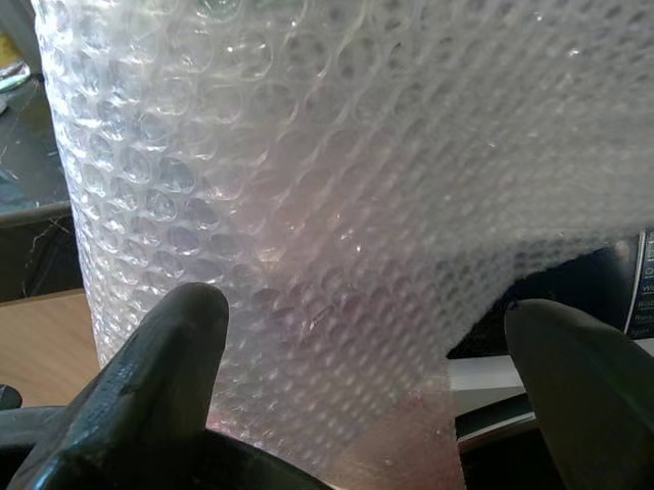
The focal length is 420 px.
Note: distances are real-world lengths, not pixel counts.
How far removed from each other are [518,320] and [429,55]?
6.6 centimetres

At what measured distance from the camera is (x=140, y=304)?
124 mm

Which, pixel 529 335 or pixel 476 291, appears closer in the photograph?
pixel 529 335

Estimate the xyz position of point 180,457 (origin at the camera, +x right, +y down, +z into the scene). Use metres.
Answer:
(-0.026, 0.037, 0.072)

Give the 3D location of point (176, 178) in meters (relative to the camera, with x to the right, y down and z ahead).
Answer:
(-0.037, -0.016, 0.100)

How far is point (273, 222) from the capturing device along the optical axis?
0.358 ft

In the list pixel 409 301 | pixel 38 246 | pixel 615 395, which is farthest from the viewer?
pixel 38 246

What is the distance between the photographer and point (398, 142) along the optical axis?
0.110 m

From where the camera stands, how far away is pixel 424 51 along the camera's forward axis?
0.319 ft

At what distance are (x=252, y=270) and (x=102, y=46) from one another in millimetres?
62

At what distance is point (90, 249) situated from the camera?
0.390 feet

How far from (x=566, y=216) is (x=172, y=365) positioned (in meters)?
0.181

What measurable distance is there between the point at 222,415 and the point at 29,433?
75 mm

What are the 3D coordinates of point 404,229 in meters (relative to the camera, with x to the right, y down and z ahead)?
(0.024, -0.005, 0.132)

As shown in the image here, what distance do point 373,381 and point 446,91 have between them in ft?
0.361

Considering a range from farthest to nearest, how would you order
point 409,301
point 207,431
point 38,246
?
point 38,246 → point 409,301 → point 207,431

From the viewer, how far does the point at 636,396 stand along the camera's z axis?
0.206 ft

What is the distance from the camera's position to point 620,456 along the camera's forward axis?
0.065 meters

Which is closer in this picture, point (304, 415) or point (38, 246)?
point (304, 415)

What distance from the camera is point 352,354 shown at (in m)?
0.149

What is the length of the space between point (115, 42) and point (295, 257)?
6.6 centimetres

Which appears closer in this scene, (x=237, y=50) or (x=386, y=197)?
(x=237, y=50)

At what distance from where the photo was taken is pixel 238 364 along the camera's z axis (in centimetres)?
13.3
